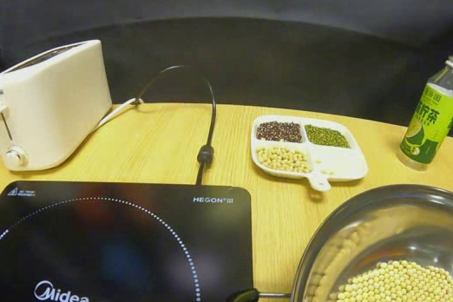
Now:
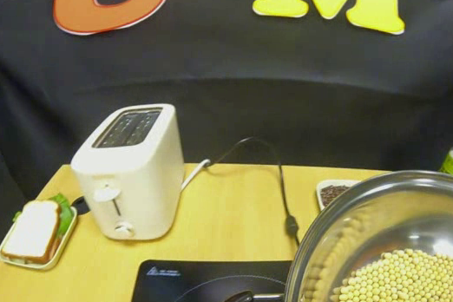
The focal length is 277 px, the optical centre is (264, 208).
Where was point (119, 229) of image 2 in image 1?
[9, 155]
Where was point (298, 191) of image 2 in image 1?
[231, 126]
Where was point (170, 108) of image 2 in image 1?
[95, 41]
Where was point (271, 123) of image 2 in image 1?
[218, 65]
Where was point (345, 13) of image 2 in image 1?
out of view
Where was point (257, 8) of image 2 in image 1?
out of view
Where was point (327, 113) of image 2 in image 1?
[284, 55]
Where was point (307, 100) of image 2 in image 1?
[260, 40]
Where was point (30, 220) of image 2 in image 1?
out of view
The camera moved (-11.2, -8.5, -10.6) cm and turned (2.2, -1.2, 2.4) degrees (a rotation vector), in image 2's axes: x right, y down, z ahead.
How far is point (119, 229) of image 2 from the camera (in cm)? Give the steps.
Same point in image 1: (9, 155)
Lens distortion: too large to triangulate
Depth by eye ~ 36.2 cm
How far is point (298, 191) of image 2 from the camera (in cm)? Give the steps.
Same point in image 1: (231, 126)
Lens distortion: too large to triangulate
Depth by eye ~ 51.5 cm
